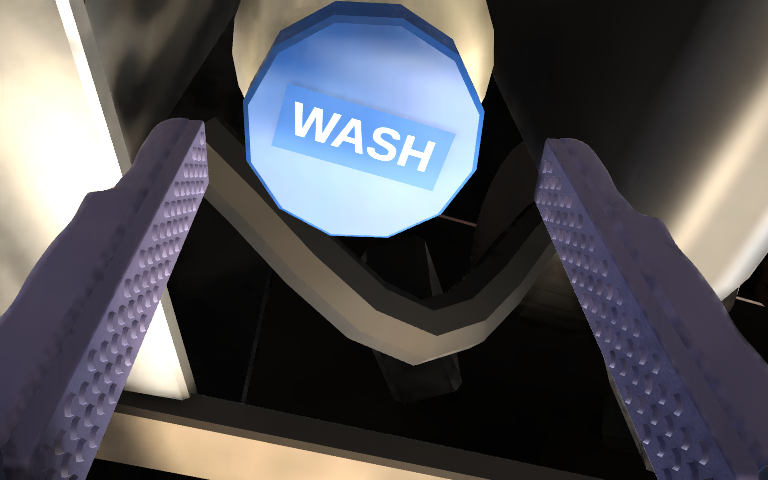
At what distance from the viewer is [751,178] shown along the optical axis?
189mm

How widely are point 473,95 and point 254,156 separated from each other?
0.194 ft

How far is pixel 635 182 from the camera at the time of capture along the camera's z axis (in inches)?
8.01

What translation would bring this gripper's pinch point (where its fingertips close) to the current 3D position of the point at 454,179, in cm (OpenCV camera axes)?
(2.1, 0.3, 1.8)

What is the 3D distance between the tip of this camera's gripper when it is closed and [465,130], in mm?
27

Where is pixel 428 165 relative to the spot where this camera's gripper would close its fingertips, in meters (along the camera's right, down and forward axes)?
(0.014, 0.000, 0.015)

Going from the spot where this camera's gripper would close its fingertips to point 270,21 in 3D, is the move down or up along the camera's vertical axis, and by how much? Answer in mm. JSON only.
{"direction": "up", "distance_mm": 46}

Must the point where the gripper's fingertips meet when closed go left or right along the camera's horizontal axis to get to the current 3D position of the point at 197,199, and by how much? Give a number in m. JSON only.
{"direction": "left", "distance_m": 0.040}

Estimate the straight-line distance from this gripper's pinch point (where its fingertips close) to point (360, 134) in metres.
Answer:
0.013

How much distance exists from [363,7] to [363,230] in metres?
0.060

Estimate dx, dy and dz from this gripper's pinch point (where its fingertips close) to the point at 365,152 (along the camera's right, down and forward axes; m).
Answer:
(-0.003, -0.004, 0.012)

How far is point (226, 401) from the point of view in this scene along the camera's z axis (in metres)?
0.255

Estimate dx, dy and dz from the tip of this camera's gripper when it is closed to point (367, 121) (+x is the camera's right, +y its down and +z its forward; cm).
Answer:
(-0.2, -1.1, 0.8)

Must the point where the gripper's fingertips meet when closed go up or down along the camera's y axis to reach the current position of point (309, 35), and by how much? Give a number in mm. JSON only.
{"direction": "up", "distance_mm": 29}

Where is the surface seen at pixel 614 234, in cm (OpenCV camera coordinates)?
(4.3, -0.1, 12.7)

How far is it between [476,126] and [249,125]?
58 mm

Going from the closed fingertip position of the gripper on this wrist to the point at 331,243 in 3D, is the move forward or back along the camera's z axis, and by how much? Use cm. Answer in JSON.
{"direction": "forward", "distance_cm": 8.3}

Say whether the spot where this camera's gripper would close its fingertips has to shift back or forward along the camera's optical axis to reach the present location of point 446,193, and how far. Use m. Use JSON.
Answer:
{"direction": "forward", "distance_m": 0.020}

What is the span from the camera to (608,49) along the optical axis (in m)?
0.237

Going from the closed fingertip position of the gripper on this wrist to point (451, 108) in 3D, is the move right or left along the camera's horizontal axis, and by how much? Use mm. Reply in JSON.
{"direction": "right", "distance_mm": 19}
